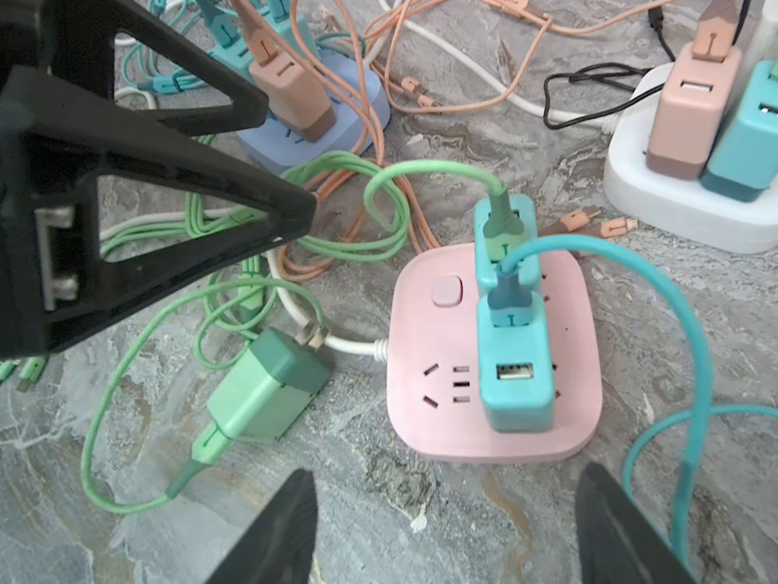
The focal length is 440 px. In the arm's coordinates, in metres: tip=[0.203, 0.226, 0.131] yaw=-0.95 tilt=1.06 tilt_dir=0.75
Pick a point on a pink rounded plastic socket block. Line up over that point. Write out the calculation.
Pink rounded plastic socket block: at (431, 375)
Where the gripper would land: (494, 517)
Gap right in the picture: about -0.022 m
Gap up in the picture: about 0.052 m
Picture right, in the arm's axes = (cos(yaw), sin(yaw)) = (cos(-0.95), sin(-0.95)) = (0.582, -0.813)
Picture up, in the arm's axes = (-sin(yaw), cos(yaw)) = (0.813, 0.582)
Move = gap right * picture right + gap up * picture up = -0.022 * (0.582, -0.813) + 0.052 * (0.813, 0.582) = (0.029, 0.048) m
Target = tip + move = (0.203, 0.226) + (0.029, 0.048) = (0.232, 0.274) m
Distance to move = sqrt(0.029^2 + 0.048^2) = 0.056 m
Already lined up (within 0.02 m)? 0.056 >= 0.02, so no
